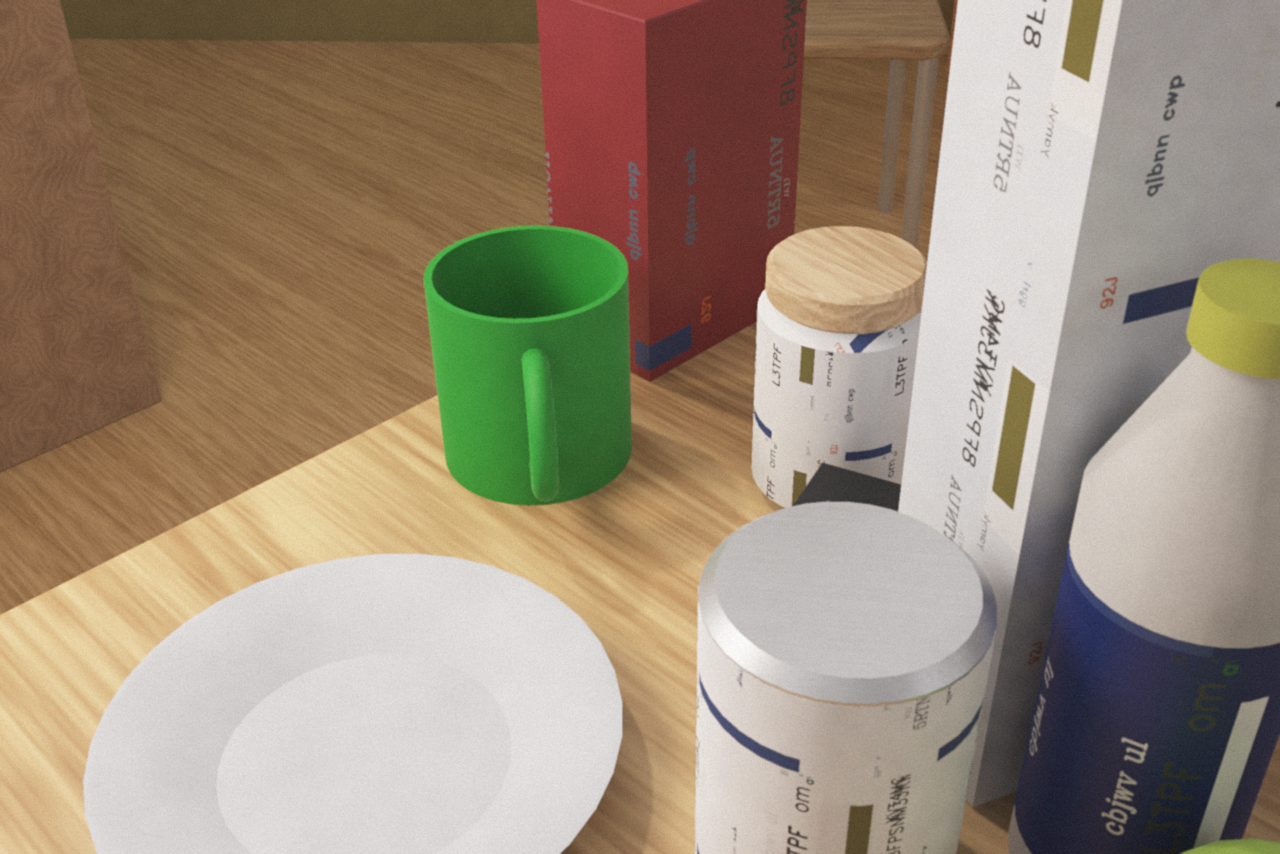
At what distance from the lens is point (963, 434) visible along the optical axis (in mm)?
374

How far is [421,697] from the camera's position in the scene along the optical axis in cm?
45.6

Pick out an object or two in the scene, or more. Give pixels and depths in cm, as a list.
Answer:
- plate [361,719]: 44.8 cm
- mug [532,360]: 49.6 cm

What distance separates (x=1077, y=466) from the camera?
35.2cm

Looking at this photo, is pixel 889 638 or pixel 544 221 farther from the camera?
pixel 544 221

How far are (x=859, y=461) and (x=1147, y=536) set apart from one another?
203 mm

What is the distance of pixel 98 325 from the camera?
1952 mm

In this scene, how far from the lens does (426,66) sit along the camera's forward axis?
10.698ft

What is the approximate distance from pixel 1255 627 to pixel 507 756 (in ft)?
0.746

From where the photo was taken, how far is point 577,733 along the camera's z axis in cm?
42.8

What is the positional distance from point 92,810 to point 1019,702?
0.893 ft

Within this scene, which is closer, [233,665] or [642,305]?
[233,665]

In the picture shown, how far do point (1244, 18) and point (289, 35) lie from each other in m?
3.398

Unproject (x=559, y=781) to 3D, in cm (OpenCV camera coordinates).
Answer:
(-2.4, 10.7, 41.4)

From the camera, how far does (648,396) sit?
611 millimetres

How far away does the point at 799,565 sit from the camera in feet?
1.136

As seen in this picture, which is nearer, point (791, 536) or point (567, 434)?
point (791, 536)

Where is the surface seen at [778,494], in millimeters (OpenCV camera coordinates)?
(54, 26, 533)
